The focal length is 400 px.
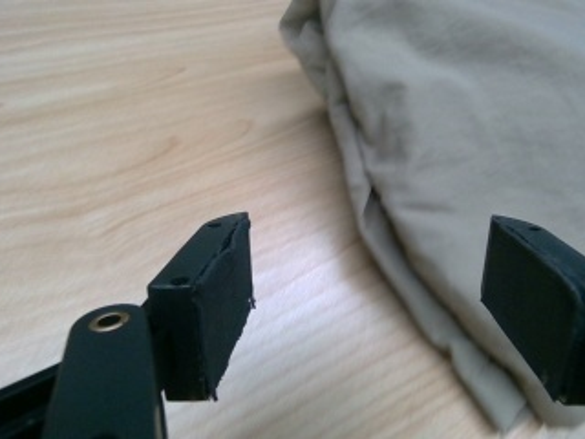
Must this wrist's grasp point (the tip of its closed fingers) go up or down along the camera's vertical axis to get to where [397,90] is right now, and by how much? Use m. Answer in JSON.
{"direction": "up", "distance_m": 0.067}

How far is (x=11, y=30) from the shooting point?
271 mm

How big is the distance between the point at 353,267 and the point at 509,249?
9.6 centimetres

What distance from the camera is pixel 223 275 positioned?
84 millimetres

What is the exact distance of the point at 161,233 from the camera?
7.27 inches

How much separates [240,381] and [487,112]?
0.162m

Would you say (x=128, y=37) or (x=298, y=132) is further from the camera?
(x=128, y=37)

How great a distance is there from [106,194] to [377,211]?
127 millimetres

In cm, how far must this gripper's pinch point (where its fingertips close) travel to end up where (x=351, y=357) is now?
6.4

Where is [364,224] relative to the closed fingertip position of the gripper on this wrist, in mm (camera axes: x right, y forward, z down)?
(12, 65, -6)

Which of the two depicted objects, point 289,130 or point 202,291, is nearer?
point 202,291

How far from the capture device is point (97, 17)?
288 mm

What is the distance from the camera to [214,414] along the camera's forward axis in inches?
5.58

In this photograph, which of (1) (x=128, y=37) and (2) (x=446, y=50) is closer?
(2) (x=446, y=50)

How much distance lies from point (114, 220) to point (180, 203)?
2.9cm

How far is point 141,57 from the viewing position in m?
0.263

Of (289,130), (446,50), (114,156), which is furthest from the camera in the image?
(289,130)

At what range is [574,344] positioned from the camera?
0.065 m

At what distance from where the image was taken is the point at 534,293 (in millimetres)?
76

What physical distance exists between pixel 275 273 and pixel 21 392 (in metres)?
0.116

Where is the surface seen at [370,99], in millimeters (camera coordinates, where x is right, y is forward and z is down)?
(36, 180, -55)

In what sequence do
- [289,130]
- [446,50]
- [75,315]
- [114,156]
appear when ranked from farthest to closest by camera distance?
[289,130]
[114,156]
[446,50]
[75,315]

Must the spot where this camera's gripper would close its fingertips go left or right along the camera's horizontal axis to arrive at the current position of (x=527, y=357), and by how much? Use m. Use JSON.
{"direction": "right", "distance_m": 0.029}

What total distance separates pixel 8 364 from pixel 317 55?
18.6cm

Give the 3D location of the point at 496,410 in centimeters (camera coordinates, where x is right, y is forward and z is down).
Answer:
(7.6, 14.1, 7.1)

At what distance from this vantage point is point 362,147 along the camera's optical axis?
18.3cm

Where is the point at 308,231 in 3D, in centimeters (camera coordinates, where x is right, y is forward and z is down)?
(0.8, 18.9, 0.6)
